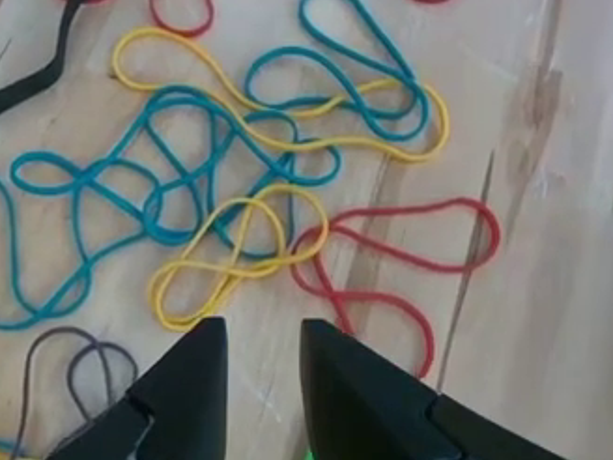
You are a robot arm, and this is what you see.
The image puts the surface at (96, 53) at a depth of 9.9 in.
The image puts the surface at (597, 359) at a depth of 9.9 in.
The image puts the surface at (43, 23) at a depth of 9.9 in.
